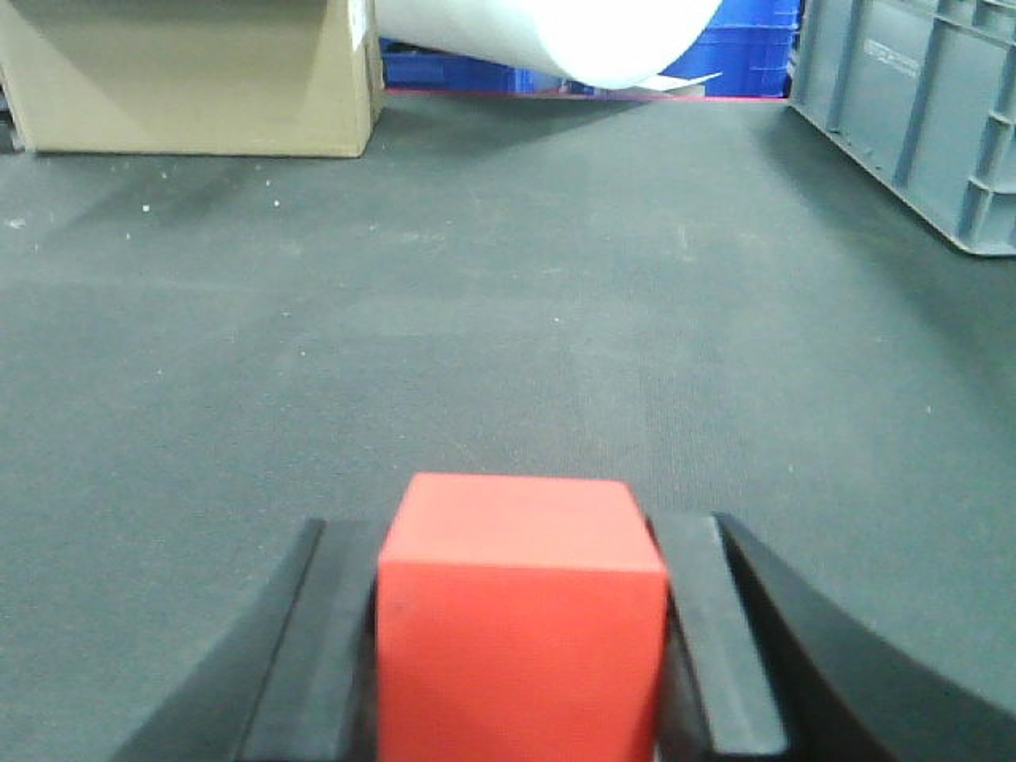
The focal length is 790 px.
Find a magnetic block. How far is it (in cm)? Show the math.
Pixel: (523, 610)
Endpoints: (377, 618), (667, 618)
Size in pixels = 667 - 377 = 290 px
Physical size ≈ 3.2 cm
Distance = focal length * physical size / size in pixels = 790 * 3.2 / 290 = 8.7 cm
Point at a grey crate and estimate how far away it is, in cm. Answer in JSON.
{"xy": [921, 111], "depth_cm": 81.8}
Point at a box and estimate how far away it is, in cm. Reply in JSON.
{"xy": [192, 81], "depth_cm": 97.2}
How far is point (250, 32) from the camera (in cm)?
94.2
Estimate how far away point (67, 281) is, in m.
0.732
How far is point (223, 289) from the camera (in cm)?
71.7
